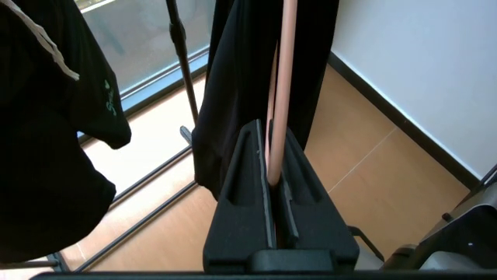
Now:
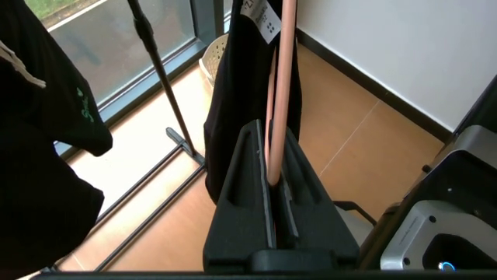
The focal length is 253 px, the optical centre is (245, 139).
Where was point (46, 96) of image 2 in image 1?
[77, 88]
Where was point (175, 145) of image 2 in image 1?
[187, 144]
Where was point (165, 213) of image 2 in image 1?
[168, 210]
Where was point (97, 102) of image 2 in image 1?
[120, 94]
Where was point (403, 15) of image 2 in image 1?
[433, 47]
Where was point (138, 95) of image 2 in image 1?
[158, 90]
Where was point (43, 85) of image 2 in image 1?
[77, 78]
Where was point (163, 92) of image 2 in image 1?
[183, 90]
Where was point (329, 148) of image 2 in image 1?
[340, 168]
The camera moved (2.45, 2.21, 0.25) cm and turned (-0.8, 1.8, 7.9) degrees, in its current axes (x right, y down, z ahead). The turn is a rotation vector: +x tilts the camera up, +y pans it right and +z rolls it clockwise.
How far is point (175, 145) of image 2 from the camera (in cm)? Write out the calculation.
Same point in image 1: (187, 144)
Lens distortion: small
Without the rotation = (187, 144) rotated by (0.8, -1.8, -7.9) degrees = (180, 149)
Parallax in x = 180 - 175 = 5 px, too small to triangulate
Depth ≈ 131.5 cm
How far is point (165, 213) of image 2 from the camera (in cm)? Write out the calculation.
Same point in image 1: (168, 210)
Lens distortion: small
Without the rotation = (168, 210) rotated by (0.8, -1.8, -7.9) degrees = (170, 217)
Parallax in x = 170 - 165 = 5 px, too small to triangulate
Depth ≈ 116.9 cm
